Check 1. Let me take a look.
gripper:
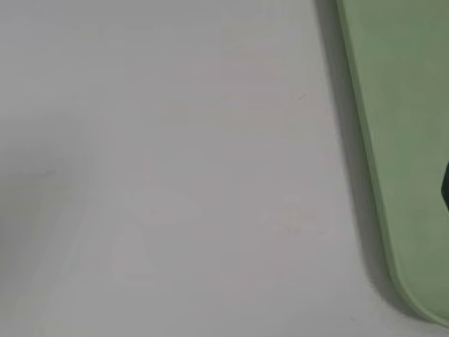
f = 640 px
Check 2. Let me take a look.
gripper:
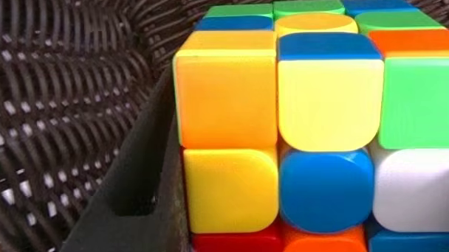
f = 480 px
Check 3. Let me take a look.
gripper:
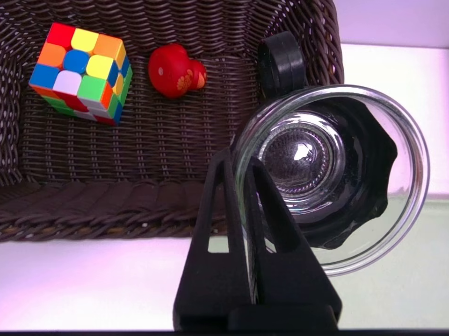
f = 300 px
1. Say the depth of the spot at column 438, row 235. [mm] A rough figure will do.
The spot at column 438, row 235 sits about 301 mm away.
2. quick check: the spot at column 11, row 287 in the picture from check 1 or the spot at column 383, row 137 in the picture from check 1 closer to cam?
Pretty sure it's the spot at column 11, row 287 in the picture from check 1.
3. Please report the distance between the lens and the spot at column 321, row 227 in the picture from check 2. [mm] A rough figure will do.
Approximately 105 mm.
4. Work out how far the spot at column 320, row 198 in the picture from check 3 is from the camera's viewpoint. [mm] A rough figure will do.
Estimated at 136 mm.
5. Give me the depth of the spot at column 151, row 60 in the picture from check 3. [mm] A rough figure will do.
The depth is 270 mm.
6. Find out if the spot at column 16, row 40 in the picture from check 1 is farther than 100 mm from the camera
yes
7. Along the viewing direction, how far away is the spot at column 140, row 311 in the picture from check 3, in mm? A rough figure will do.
265 mm or so.
